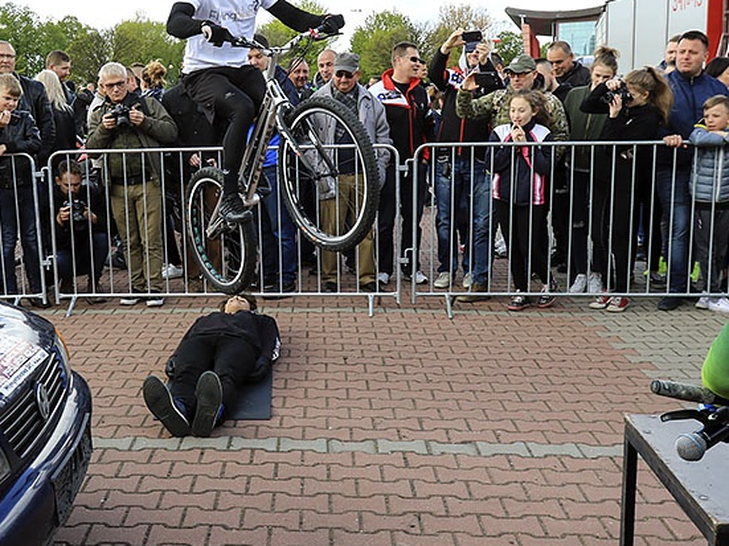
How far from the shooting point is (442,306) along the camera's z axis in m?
8.77

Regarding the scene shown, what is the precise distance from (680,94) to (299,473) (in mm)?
6029

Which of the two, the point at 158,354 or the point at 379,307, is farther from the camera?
the point at 379,307

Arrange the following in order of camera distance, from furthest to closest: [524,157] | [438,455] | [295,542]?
[524,157]
[438,455]
[295,542]

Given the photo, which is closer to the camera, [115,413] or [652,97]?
[115,413]

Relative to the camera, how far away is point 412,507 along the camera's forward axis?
14.7ft

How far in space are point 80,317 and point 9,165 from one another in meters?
1.60

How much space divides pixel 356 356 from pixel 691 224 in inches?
143

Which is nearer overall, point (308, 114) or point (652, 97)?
point (308, 114)

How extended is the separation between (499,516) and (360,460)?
94 centimetres

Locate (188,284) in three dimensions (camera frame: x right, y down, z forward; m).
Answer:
(-1.73, 0.12, 9.00)

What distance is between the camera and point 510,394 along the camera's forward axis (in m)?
6.27

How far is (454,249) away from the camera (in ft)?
29.4

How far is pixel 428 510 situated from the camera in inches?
175

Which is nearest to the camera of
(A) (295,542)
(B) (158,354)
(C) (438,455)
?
(A) (295,542)

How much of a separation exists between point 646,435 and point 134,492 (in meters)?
2.53

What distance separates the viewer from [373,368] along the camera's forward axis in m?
6.84

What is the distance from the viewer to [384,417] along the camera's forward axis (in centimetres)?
579

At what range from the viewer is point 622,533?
364cm

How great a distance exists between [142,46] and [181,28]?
70.4m

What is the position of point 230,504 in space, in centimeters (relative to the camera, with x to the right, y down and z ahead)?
(-65, 113, 447)

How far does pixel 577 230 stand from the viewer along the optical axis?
8.92 meters

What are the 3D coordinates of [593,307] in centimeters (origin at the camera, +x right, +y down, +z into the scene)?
(215, 32, 883)
